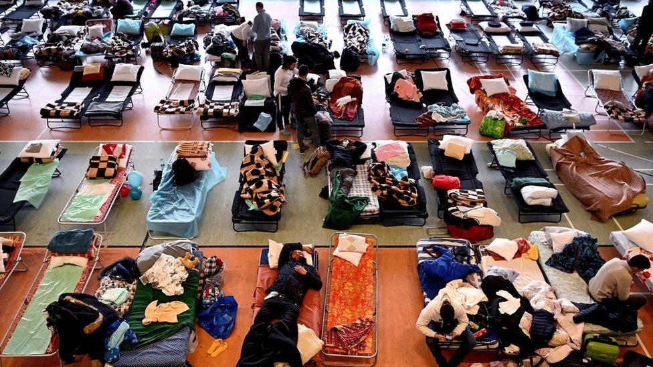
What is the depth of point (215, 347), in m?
7.23
